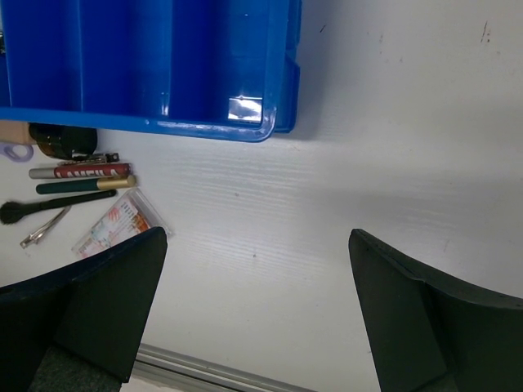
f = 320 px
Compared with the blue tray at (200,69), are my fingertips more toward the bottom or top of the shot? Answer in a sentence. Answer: The fingertips are closer to the bottom edge than the blue tray at (200,69).
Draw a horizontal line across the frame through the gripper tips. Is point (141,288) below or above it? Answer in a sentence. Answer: Point (141,288) appears below the gripper tips in the frame.
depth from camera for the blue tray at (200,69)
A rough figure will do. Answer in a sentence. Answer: Its depth is about 28 cm.
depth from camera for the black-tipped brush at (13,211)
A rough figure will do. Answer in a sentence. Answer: Its depth is about 39 cm.
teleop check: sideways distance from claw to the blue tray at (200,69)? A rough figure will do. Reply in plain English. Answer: 5 cm to the left to line up with the blue tray at (200,69).
